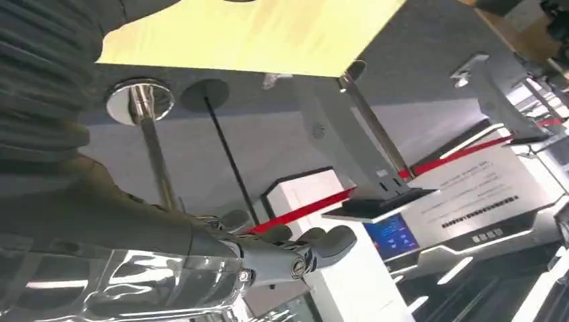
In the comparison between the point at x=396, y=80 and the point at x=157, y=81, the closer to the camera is the point at x=157, y=81.
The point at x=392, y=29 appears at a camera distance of seven feet.
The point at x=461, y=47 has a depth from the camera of nine feet.
